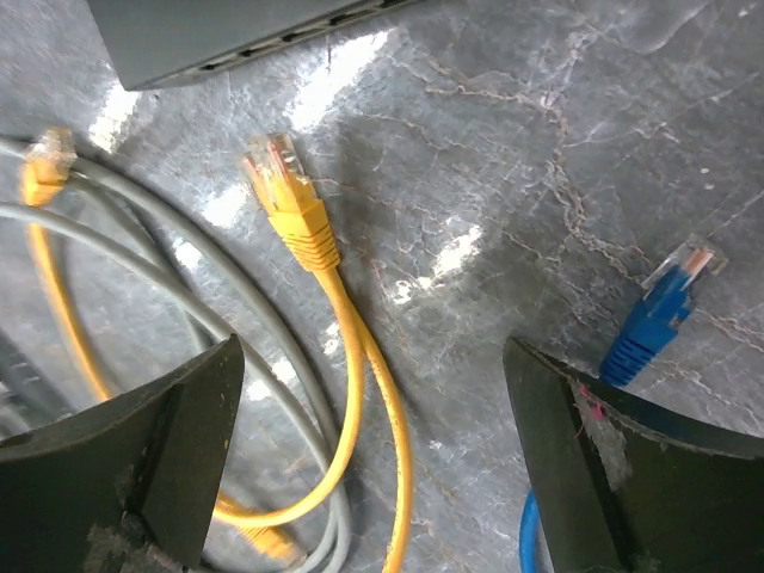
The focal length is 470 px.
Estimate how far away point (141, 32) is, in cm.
12.6
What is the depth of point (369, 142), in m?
0.14
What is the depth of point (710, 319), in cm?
12.4
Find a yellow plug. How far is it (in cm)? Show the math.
Pixel: (284, 191)
Opposite edges: (258, 138), (326, 269)
Span in pixels = √((326 − 258)² + (269 − 138)²) = 148 px
Actual span ≈ 5.0 cm
Distance from the camera = focal length × actual span / span in pixels = 470 × 5.0 / 148 = 15.9 cm
